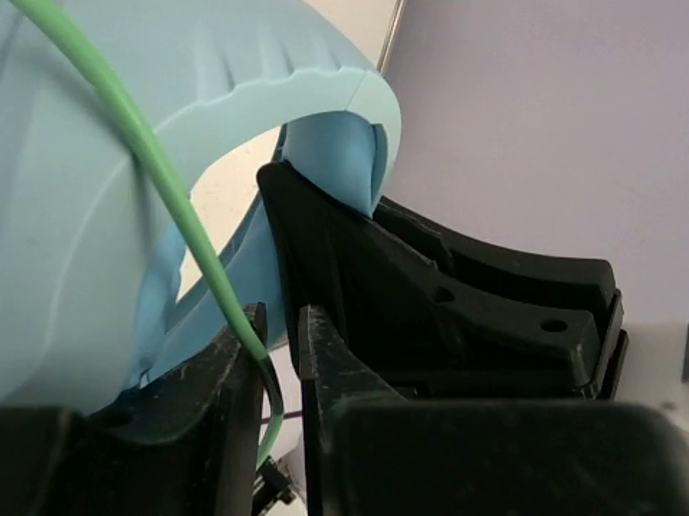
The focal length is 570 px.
Estimate the extra distance from the camera to the surface at (390, 46) compared with the surface at (407, 239). Report lengths in cm. Answer in a sentence. -> Subtracting the depth of the surface at (407, 239) from that of the surface at (390, 46) gives 40.3 cm.
Is it the case that the surface at (135, 418) lies farther from the camera than the surface at (658, 381)? -> No
If you measured straight from the surface at (390, 46) to the surface at (52, 210) with a ruler, what would you get, in cm? Answer in a sentence. -> A straight line from the surface at (390, 46) to the surface at (52, 210) would be 58.7 cm long.
Please tell me the depth of the surface at (197, 105) as seen from the camera. Report lengths in cm. Answer in a sentence. -> The camera sees the surface at (197, 105) at a depth of 8.6 cm.
Let me know the depth of the surface at (72, 219). Report lengths in cm. Answer in a sentence. -> Measured from the camera, the surface at (72, 219) is 6.7 cm away.
Tell me the distance from the viewpoint to the surface at (52, 210). Report lengths in cm. Answer in a sentence. -> The distance from the camera to the surface at (52, 210) is 6.7 cm.
Report the point-to-point distance between the surface at (135, 418) and the surface at (407, 239). Report lengths in cm. Answer in a sentence. -> A straight line from the surface at (135, 418) to the surface at (407, 239) would be 14.3 cm long.
